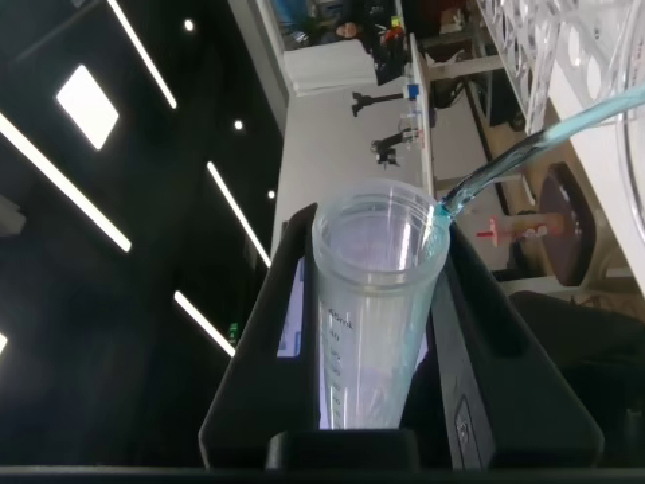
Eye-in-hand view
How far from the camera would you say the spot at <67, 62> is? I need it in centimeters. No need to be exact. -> 342
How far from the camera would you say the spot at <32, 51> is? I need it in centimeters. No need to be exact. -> 317
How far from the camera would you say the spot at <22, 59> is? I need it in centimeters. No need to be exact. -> 310
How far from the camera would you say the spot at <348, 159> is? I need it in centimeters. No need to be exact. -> 407
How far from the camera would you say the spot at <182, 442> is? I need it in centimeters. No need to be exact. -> 436
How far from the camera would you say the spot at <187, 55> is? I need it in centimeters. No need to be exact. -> 466
